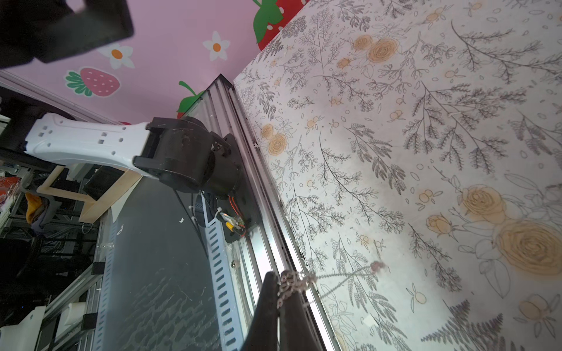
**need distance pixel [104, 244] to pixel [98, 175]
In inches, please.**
7.3 inches

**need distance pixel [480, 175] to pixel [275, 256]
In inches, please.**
9.3 inches

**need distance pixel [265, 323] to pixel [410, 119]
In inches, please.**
10.2 inches

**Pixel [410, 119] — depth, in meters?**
0.236 meters

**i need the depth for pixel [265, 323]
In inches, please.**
2.6 inches

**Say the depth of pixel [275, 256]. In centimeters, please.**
27.1 centimeters

